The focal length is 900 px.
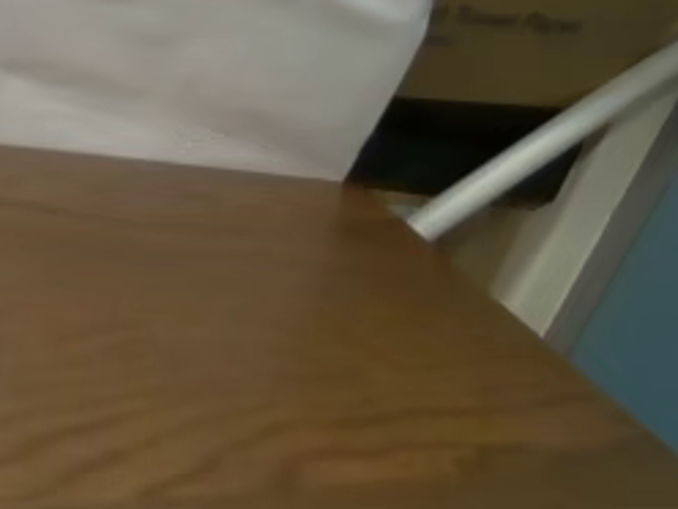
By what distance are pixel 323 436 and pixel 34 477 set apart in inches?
6.17

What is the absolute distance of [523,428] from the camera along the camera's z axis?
0.537 m

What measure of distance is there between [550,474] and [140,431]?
0.228 metres

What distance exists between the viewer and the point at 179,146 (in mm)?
685

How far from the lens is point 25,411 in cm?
37.8

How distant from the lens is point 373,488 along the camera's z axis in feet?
1.412

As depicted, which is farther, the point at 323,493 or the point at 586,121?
the point at 586,121

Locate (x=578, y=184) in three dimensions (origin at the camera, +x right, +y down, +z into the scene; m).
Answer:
(0.227, -0.068, 0.956)

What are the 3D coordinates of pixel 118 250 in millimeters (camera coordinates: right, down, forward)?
(-136, -3, 540)

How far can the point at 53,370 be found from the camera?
411 millimetres

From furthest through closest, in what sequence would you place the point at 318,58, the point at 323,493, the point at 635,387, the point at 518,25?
the point at 635,387
the point at 518,25
the point at 318,58
the point at 323,493

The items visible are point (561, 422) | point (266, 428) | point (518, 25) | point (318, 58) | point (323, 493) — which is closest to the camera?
point (323, 493)

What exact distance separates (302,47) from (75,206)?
0.737 feet

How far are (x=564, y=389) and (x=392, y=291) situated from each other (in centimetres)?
12.4

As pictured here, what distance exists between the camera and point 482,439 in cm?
50.9

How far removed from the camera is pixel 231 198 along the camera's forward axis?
0.673 meters

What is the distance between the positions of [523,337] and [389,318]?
105 mm

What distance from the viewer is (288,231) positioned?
0.662 m

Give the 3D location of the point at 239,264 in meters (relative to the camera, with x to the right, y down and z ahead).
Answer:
(-0.066, 0.006, 0.587)

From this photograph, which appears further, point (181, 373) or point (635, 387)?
point (635, 387)

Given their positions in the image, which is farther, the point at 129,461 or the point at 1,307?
the point at 1,307

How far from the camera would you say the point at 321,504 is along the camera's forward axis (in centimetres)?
40.4

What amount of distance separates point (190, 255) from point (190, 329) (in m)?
0.088
